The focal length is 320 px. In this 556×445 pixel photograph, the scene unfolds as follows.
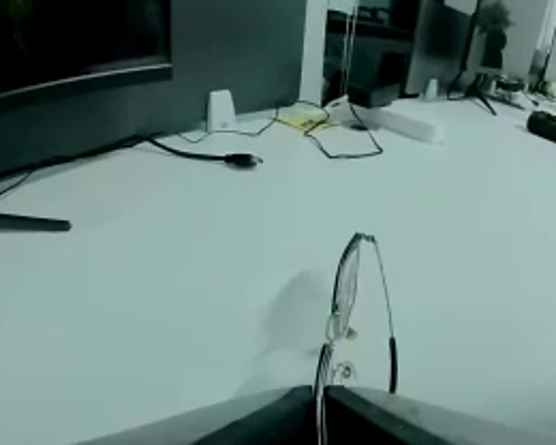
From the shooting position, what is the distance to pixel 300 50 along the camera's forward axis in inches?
20.34

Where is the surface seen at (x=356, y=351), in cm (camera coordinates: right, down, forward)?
(4.6, 7.8, 18.1)

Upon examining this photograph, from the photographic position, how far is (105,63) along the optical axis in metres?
0.28

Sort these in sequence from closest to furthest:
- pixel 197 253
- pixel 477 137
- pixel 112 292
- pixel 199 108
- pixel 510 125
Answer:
1. pixel 112 292
2. pixel 197 253
3. pixel 199 108
4. pixel 477 137
5. pixel 510 125

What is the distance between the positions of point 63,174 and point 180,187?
158 millimetres

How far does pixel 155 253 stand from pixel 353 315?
160 mm

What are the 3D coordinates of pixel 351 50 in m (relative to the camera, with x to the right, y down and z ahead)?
(0.252, -0.619, 1.055)

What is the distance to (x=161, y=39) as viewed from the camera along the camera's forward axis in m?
0.30

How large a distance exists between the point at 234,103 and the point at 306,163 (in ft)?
0.59

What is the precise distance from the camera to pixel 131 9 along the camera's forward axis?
0.27m

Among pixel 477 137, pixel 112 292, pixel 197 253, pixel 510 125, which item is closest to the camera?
pixel 112 292

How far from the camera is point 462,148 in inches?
19.33

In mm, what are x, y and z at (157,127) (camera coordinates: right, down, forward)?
(-171, -134, 439)

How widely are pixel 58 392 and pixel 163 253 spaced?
12.5 centimetres

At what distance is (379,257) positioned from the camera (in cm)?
25.3

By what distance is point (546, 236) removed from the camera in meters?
0.28

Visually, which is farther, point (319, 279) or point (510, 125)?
point (510, 125)

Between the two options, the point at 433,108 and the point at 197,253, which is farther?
the point at 433,108

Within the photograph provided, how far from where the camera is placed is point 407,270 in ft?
0.79

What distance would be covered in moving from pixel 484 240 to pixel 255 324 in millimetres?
232

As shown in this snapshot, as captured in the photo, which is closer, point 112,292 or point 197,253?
point 112,292

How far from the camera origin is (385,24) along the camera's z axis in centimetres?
115.1

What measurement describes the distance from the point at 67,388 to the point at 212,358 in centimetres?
8.5
